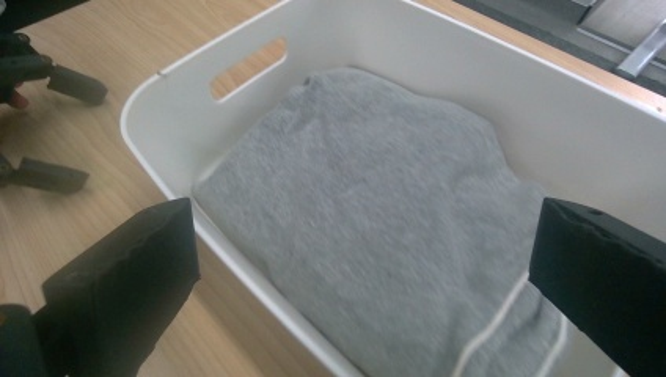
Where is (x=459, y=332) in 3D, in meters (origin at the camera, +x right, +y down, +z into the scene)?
(0.058, 0.066, 0.155)

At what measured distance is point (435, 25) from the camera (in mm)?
237

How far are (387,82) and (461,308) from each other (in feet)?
0.54

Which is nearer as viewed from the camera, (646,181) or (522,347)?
(522,347)

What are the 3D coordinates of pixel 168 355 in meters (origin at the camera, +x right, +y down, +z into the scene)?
(-0.099, 0.102, 0.205)

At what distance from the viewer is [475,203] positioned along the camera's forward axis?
200mm

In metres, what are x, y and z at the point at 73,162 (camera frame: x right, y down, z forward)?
(-0.216, -0.021, 0.282)

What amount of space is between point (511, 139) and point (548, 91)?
4.2 cm

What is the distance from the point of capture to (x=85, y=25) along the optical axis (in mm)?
381

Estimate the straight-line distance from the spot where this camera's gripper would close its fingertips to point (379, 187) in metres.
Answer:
0.10

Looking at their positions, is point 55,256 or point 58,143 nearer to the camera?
point 55,256

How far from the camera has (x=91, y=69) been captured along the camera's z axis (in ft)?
1.12

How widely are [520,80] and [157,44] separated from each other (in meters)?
0.35

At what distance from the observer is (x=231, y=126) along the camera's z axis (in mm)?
257

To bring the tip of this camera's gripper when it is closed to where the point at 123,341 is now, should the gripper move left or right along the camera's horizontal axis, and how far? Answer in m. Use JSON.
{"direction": "left", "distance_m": 0.046}

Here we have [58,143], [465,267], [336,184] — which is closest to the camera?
[465,267]

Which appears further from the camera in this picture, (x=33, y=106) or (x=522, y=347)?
(x=33, y=106)

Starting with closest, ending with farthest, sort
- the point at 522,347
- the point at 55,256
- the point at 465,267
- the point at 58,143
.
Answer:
the point at 522,347
the point at 465,267
the point at 55,256
the point at 58,143

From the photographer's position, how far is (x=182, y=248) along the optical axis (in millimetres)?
78

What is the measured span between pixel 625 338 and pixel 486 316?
9.9 centimetres

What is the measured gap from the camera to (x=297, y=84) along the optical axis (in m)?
0.28

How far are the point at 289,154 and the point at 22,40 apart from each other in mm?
246

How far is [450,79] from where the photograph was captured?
0.25m

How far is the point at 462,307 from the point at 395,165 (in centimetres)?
8.8

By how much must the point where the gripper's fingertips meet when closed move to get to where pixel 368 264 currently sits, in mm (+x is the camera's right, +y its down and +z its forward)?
(11, 35, 73)

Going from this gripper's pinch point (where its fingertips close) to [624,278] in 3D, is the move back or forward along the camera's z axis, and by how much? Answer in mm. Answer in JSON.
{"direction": "back", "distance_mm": 49}

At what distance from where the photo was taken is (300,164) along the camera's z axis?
0.23 metres
